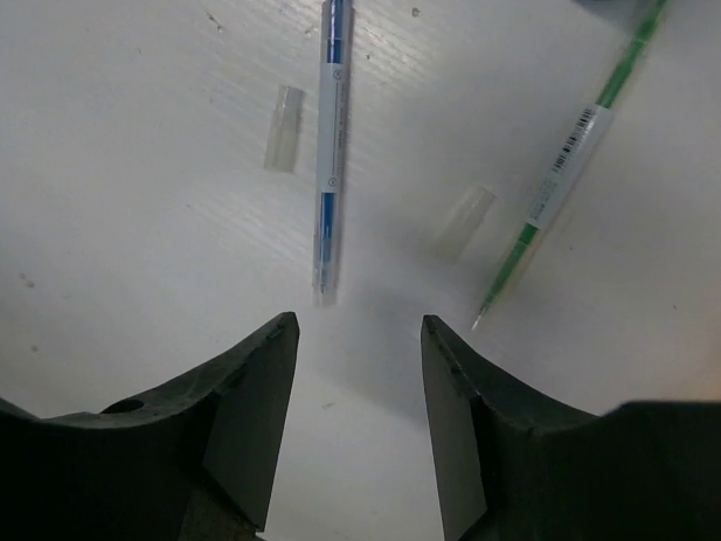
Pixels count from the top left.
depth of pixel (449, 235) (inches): 7.5
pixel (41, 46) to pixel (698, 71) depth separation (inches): 1.3
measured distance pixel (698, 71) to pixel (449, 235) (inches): 4.1
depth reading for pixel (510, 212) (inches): 7.2
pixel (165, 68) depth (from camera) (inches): 7.3
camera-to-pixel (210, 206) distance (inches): 8.0
